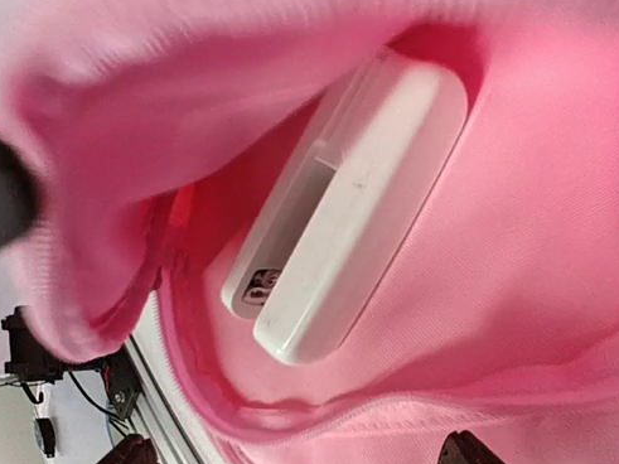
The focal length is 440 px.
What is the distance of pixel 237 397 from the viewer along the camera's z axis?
0.658 ft

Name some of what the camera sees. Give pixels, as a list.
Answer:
- white oblong box (348, 206)

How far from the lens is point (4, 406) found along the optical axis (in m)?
1.358

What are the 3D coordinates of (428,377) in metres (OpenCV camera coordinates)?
(0.045, 0.055, 0.153)

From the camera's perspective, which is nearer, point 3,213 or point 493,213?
point 3,213

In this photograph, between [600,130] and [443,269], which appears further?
[443,269]

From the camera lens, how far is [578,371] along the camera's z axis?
122 mm

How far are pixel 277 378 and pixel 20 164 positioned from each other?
0.502 ft

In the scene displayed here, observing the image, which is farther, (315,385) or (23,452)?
(23,452)

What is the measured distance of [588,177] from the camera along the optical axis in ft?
0.409

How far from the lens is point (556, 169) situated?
131mm

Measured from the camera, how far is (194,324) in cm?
20.8

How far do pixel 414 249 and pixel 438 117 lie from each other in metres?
0.050

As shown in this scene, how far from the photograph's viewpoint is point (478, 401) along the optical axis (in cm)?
14.1

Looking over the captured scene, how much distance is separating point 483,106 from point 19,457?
6.524 ft

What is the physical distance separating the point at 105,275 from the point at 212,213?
2.90 inches

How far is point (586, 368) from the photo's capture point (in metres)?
0.120

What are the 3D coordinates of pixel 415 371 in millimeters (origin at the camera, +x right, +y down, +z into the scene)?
(40, 53, 157)
